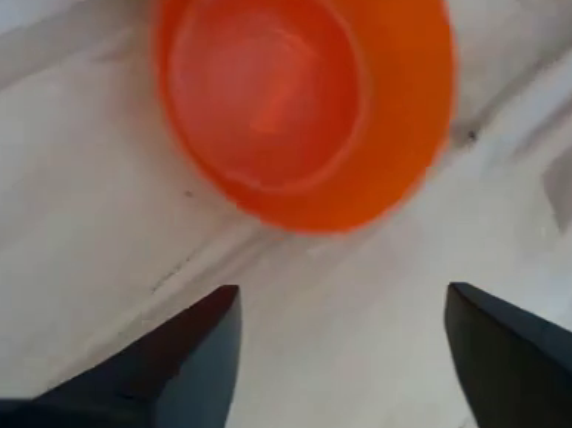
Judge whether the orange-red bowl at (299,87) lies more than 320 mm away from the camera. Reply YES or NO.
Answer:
NO.
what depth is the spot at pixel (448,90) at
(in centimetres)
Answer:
19.2 cm.
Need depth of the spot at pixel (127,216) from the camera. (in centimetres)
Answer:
18.1 cm.
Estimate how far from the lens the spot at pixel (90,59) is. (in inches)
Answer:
6.8 in.
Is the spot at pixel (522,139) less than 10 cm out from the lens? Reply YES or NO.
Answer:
NO.
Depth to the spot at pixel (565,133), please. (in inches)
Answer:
10.8 in.
